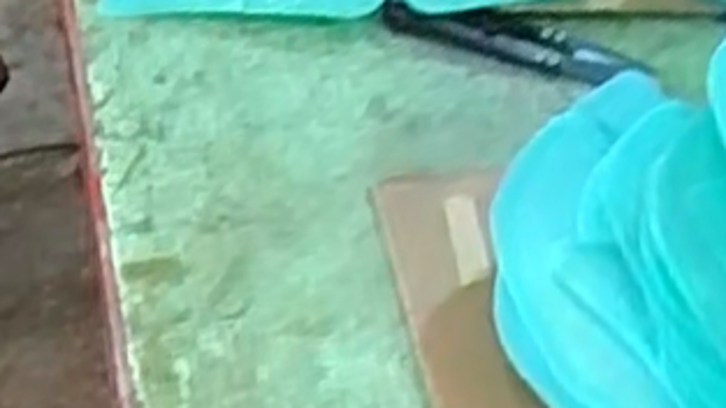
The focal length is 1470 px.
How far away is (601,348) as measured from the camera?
0.394 m

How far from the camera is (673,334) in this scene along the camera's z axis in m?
0.379

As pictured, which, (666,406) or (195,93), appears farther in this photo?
(195,93)

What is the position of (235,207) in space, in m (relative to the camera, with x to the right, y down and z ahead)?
(-0.041, 0.001, 0.467)

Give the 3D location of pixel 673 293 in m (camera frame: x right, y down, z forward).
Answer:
(0.080, 0.023, 0.384)

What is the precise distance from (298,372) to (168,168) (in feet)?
0.304

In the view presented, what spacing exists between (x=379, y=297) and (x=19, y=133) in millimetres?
1181

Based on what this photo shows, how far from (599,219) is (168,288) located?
0.129 m

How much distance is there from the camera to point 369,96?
1.685 feet

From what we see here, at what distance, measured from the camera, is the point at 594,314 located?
1.315ft

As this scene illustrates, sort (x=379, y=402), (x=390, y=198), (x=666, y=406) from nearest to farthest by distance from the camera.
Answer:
(x=666, y=406)
(x=379, y=402)
(x=390, y=198)

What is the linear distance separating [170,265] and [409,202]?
81 mm

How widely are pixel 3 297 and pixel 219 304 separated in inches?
39.48

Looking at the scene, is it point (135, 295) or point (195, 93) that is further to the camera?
point (195, 93)

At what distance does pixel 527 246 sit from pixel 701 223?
0.056m

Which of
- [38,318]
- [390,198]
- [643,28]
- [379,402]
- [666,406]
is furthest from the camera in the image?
[38,318]

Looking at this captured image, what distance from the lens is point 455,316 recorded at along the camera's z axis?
44.2 centimetres

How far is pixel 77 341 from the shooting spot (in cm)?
137.4

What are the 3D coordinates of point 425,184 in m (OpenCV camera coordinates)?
(0.021, -0.007, 0.484)

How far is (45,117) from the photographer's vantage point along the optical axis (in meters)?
1.569

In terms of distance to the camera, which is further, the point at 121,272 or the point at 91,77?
the point at 91,77

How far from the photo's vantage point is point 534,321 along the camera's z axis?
1.344ft

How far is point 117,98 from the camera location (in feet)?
1.642
